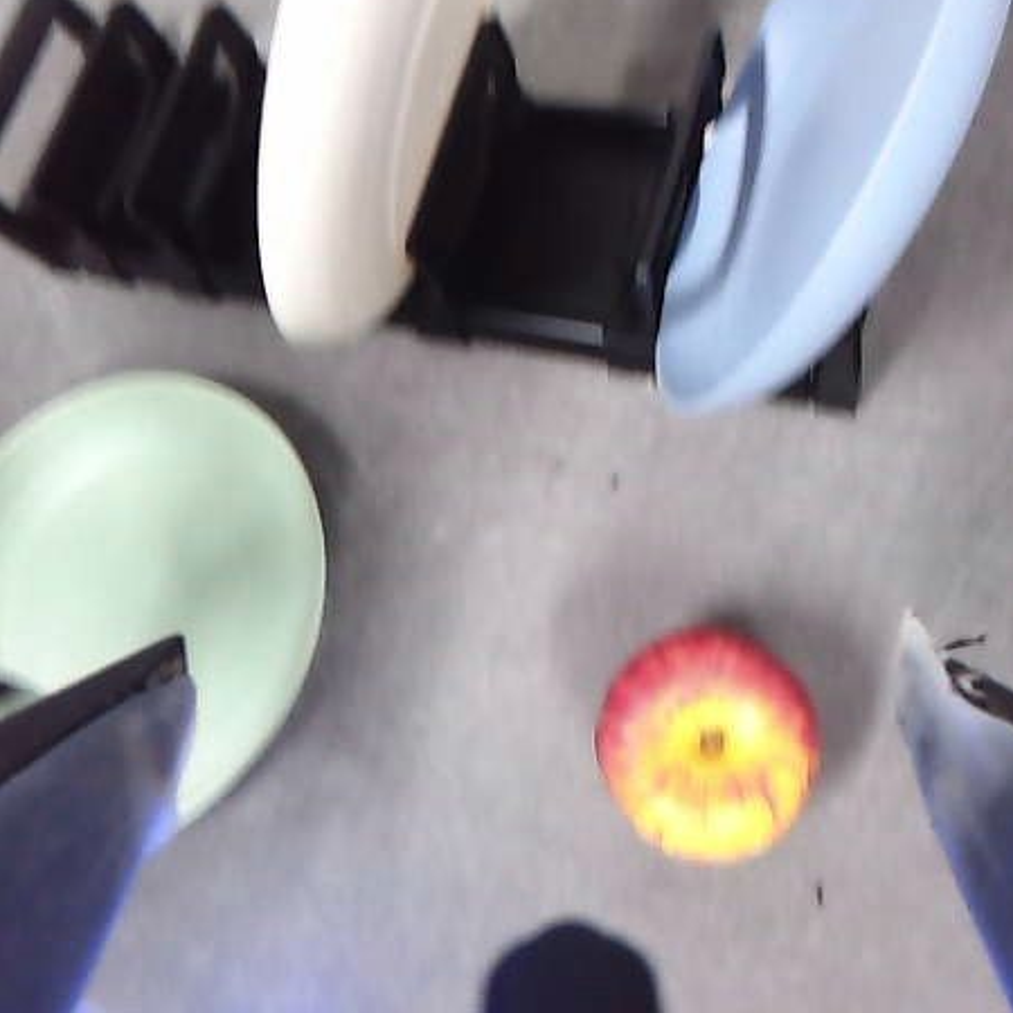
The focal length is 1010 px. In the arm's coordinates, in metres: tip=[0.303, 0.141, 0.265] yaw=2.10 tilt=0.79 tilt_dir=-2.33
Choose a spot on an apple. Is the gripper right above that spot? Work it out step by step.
Apple: at (710, 743)
Going straight down, the gripper lands at: (711, 782)
Gap right in the image ≈ 0.000 m
Gap up in the image ≈ 0.012 m
Image right, in the arm's axes = (cos(yaw), sin(yaw)) = (cos(2.10), sin(2.10)) = (-0.505, 0.863)
Image up, in the arm's axes = (-sin(yaw), cos(yaw)) = (-0.863, -0.505)
Move = gap right · image right + gap up · image up = 0.000 · (-0.505, 0.863) + 0.012 · (-0.863, -0.505) = (-0.010, -0.006) m
Goal = tip + move = (0.303, 0.141) + (-0.010, -0.006) = (0.293, 0.135) m
Length of the move = √((-0.010)² + (-0.006)²) = 0.012 m
Lined up (within 0.02 m)? 0.012 < 0.02, so yes
